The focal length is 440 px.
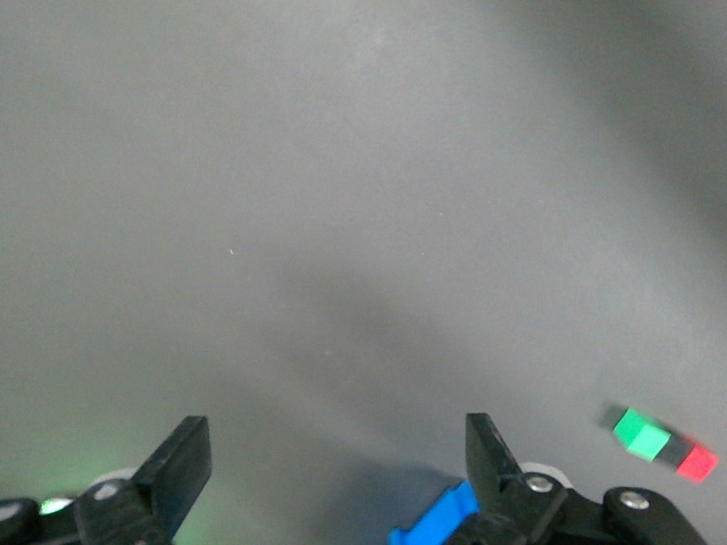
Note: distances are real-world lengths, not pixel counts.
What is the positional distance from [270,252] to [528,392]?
345 mm

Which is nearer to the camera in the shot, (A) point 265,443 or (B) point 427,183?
(B) point 427,183

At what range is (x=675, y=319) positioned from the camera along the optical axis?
1.632 ft

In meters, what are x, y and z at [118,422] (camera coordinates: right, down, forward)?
(-0.313, 0.184, 0.551)

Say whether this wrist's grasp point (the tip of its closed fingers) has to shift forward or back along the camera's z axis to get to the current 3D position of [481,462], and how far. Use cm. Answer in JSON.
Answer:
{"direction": "back", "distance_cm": 3.3}

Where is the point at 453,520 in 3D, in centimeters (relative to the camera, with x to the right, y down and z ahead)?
(10.5, 29.3, 52.7)

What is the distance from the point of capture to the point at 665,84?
430 mm

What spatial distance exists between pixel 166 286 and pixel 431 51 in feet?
1.241

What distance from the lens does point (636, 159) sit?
45.0 centimetres

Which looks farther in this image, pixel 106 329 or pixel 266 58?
pixel 106 329

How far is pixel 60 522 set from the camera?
0.102m

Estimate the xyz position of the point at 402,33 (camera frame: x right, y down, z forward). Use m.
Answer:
(0.034, -0.236, 0.422)

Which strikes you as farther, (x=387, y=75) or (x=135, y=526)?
(x=387, y=75)

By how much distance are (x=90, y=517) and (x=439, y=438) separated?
1.635 ft

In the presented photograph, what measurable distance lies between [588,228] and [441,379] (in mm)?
236

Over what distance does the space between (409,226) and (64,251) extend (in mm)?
387

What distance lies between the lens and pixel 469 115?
0.442 metres

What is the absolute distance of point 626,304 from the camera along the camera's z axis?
494 millimetres

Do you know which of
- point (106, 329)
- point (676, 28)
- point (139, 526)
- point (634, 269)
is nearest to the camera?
point (139, 526)

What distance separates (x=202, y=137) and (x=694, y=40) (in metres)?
0.492

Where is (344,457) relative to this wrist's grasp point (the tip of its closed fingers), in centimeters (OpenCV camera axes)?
(-1.8, 16.6, 39.3)

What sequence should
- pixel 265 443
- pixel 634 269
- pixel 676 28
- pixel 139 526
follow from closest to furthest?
1. pixel 139 526
2. pixel 676 28
3. pixel 634 269
4. pixel 265 443

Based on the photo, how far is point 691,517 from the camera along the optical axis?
0.573 metres

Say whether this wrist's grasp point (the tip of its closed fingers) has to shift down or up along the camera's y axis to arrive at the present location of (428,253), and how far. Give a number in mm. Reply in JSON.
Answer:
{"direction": "up", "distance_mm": 88}

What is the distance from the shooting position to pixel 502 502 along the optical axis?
3.95 inches

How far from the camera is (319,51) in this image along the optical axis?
428 mm

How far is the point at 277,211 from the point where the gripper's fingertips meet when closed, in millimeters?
347
